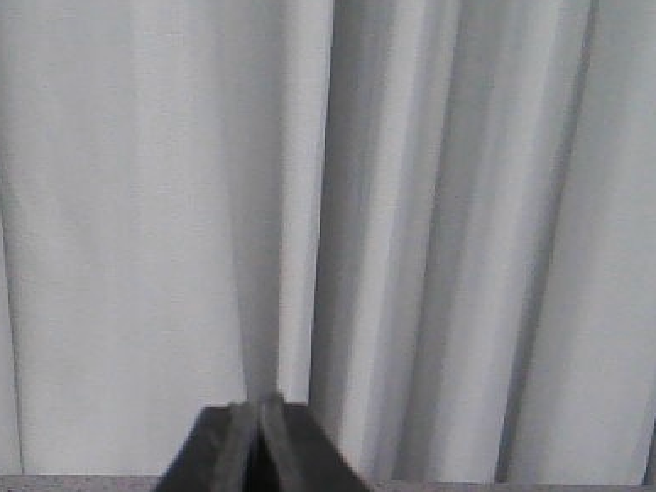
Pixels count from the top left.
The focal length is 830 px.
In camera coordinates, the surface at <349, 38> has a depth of 25.1 inches.
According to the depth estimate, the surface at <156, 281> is 25.2 inches from the camera.
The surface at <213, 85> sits 23.8 inches from the camera.
